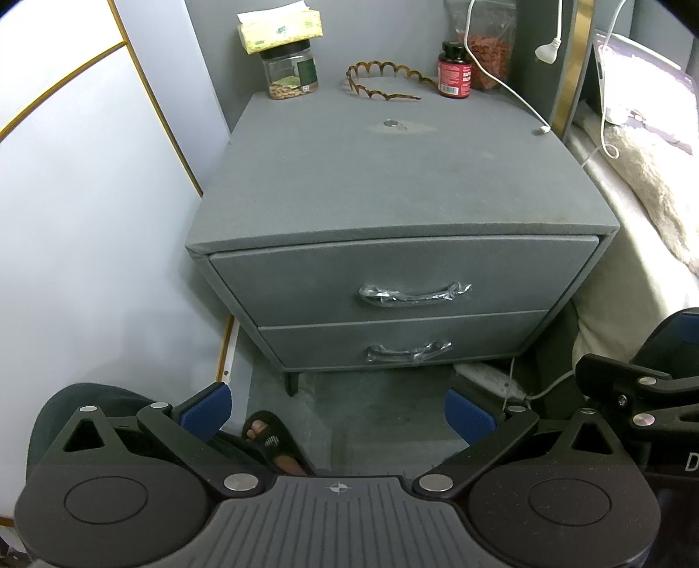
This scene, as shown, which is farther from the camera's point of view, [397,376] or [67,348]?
[397,376]

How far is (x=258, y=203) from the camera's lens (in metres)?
0.353

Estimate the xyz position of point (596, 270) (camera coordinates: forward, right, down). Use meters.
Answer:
(0.384, 0.404, -0.075)

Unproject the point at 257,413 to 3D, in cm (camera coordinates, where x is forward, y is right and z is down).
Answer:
(72.2, -16.7, 21.3)

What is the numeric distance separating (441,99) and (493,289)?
12.73 inches

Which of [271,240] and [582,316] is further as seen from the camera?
[582,316]

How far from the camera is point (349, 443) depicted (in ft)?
2.273

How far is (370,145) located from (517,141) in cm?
20.9

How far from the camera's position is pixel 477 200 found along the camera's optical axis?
0.314 m

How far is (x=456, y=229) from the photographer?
31.2cm

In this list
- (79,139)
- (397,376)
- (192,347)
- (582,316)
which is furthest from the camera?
(397,376)

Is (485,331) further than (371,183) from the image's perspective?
Yes

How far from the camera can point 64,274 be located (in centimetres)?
29.2

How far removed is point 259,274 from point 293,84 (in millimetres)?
372

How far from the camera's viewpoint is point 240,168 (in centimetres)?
39.4

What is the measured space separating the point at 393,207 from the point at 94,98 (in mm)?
414

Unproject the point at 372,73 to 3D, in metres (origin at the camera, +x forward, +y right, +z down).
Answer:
(0.508, 0.081, -0.474)

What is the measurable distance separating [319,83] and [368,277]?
42.6cm

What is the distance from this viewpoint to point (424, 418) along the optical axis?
689mm

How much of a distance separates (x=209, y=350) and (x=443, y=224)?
506mm

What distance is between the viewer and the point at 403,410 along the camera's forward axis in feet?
2.315

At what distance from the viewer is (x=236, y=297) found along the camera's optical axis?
1.455 feet

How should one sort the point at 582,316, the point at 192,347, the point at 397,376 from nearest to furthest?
the point at 582,316, the point at 192,347, the point at 397,376
